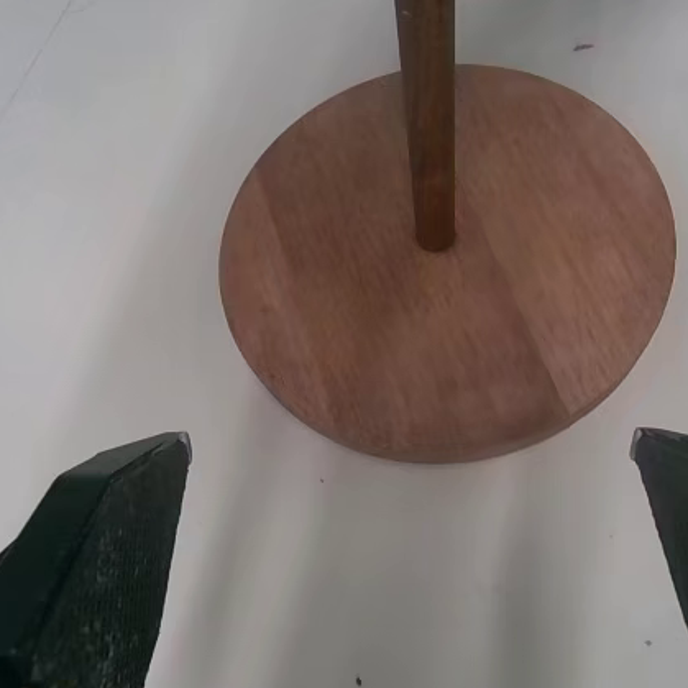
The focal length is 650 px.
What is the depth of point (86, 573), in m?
0.067
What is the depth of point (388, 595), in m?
0.177
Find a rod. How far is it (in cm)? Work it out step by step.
Position in the image: (426, 112)
Endpoints: (405, 124), (453, 124)
Span in pixels = 453 − 405 = 48 px
Actual span ≈ 1.1 cm
Depth = focal length × actual span ÷ span in pixels = 650 × 1.1 ÷ 48 = 14.9 cm
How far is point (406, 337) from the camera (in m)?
0.191
